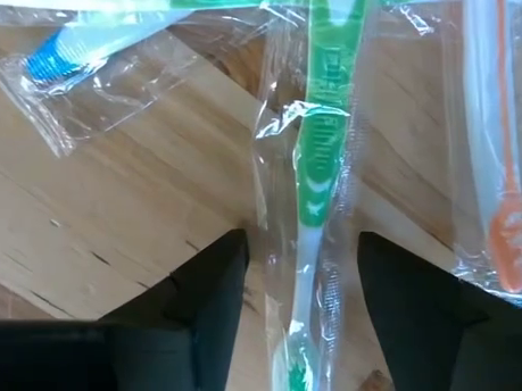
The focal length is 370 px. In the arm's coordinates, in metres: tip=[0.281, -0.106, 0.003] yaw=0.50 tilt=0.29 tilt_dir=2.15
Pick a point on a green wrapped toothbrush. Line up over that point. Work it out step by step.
Green wrapped toothbrush: at (319, 176)
Going straight down, the gripper lands at: (303, 253)
Gap right in the image ≈ 0.004 m
Gap up in the image ≈ 0.023 m
Image right, in the arm's axes = (cos(yaw), sin(yaw)) = (cos(0.50), sin(0.50)) = (0.878, 0.479)
Image up, in the arm's axes = (-sin(yaw), cos(yaw)) = (-0.479, 0.878)
Move = gap right × image right + gap up × image up = 0.004 × (0.878, 0.479) + 0.023 × (-0.479, 0.878) = (-0.008, 0.022) m
Target = tip + move = (0.281, -0.106) + (-0.008, 0.022) = (0.273, -0.084) m
Distance to move = √((-0.008)² + 0.022²) = 0.023 m
Already lined up (within 0.02 m)? 0.023 ≥ 0.02, so no
